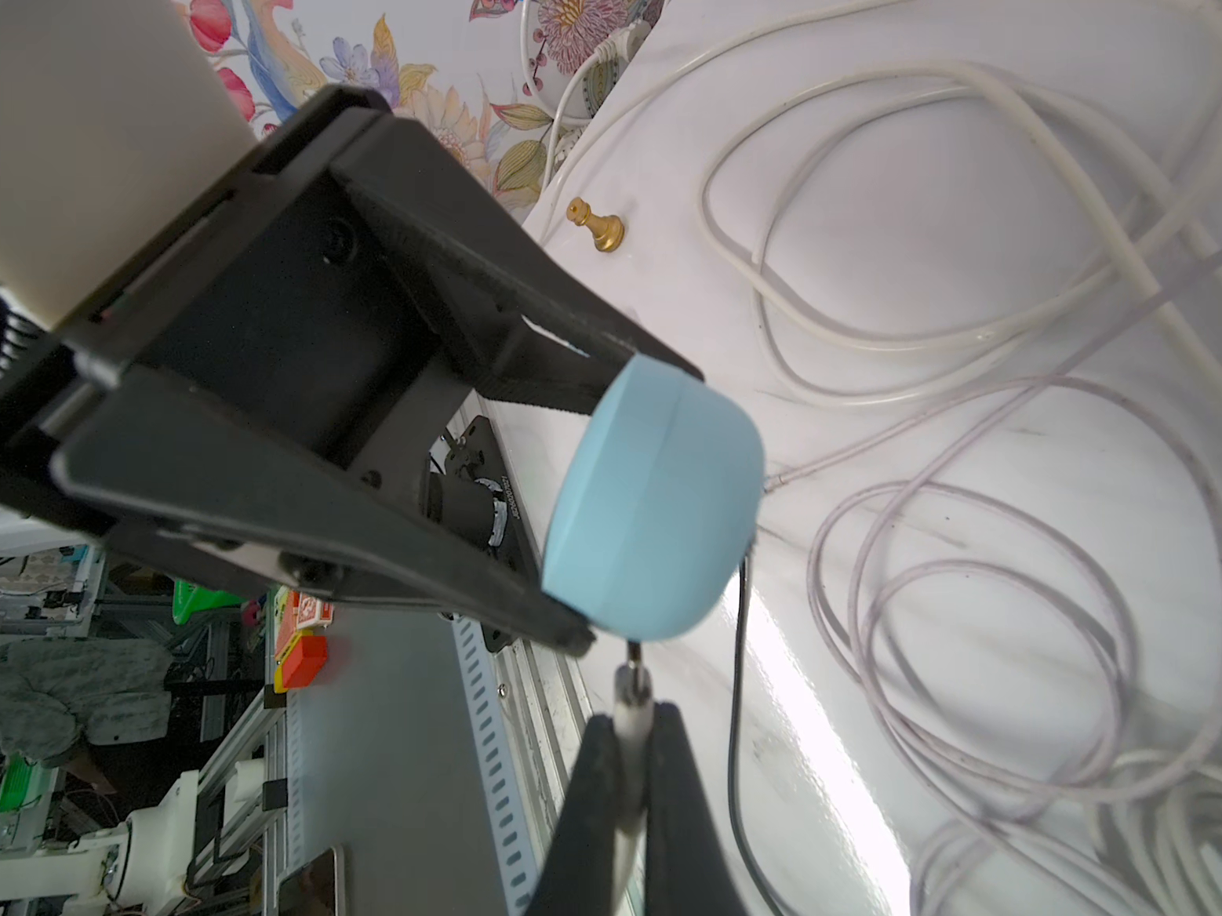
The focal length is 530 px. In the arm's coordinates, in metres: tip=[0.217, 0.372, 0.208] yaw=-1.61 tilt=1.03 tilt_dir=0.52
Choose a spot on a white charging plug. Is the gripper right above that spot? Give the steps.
White charging plug: pixel (633, 685)
Going straight down, the gripper lands at: (892, 702)
Error right in the image ≈ 0.012 m (as if seen from straight overhead; perspective puts the point's pixel left of the landing spot)
Error up in the image ≈ 0.010 m
Image right, in the arm's axes = (cos(yaw), sin(yaw)) = (cos(-1.61), sin(-1.61)) = (-0.039, -0.999)
Image up, in the arm's axes = (-sin(yaw), cos(yaw)) = (0.999, -0.039)
Move = error right × image right + error up × image up = 0.012 × (-0.039, -0.999) + 0.010 × (0.999, -0.039) = (0.010, -0.012) m
Target = tip + move = (0.217, 0.372) + (0.010, -0.012) = (0.227, 0.360) m
Length of the move = √(0.010² + (-0.012)²) = 0.016 m
Lined up (within 0.02 m)? 0.016 < 0.02, so yes
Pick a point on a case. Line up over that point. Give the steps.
Case: pixel (655, 501)
Going straight down, the gripper lands at: (892, 702)
Error right in the image ≈ 0.029 m (as if seen from straight overhead; perspective puts the point's pixel left of the landing spot)
Error up in the image ≈ 0.033 m
Image right, in the arm's axes = (cos(yaw), sin(yaw)) = (cos(-1.61), sin(-1.61)) = (-0.039, -0.999)
Image up, in the arm's axes = (-sin(yaw), cos(yaw)) = (0.999, -0.039)
Move = error right × image right + error up × image up = 0.029 × (-0.039, -0.999) + 0.033 × (0.999, -0.039) = (0.032, -0.030) m
Target = tip + move = (0.217, 0.372) + (0.032, -0.030) = (0.249, 0.342) m
Length of the move = √(0.032² + (-0.030)²) = 0.044 m
Lined up before moving (within 0.02 m)? 0.044 ≥ 0.02, so no
